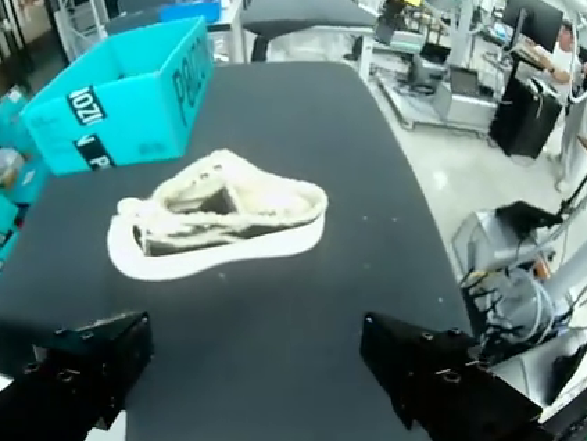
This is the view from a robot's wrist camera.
the surface at [133, 282] distance from the surface at [254, 58]:
127 cm
shallower of the surface at [254, 58] and the surface at [319, 65]:
the surface at [319, 65]
estimated 3D distance, the surface at [319, 65] to the surface at [415, 196]:
49 cm
camera distance difference the surface at [89, 25] vs the surface at [415, 196]:
183 cm
estimated depth of the surface at [267, 180]:
34 cm
proximity winner the surface at [133, 282] vs the surface at [314, 3]:
the surface at [133, 282]
